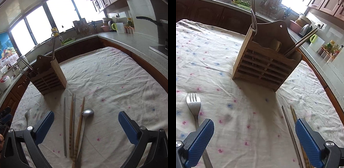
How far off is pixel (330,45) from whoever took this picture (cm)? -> 120.8 cm
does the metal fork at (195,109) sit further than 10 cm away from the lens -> yes
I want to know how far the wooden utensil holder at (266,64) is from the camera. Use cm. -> 30.2 cm
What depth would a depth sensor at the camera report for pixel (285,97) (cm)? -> 37.5 cm
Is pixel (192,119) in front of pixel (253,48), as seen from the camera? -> yes
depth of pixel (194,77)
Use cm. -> 25.3 cm
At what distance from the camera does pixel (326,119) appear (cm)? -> 40.5 cm
